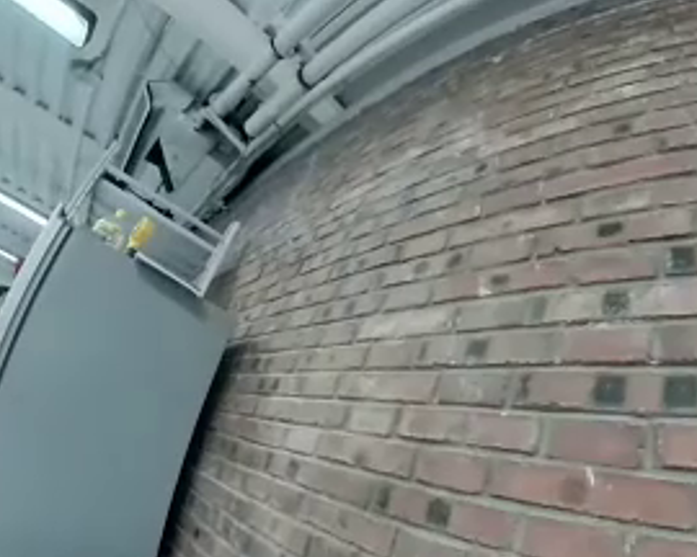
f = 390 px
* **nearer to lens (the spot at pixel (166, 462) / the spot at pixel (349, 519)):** The spot at pixel (349, 519).
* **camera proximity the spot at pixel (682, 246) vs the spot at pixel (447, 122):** The spot at pixel (682, 246).
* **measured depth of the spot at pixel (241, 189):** 257 cm.
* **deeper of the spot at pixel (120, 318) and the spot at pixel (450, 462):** The spot at pixel (120, 318).
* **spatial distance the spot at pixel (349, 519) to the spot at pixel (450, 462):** 20 cm.
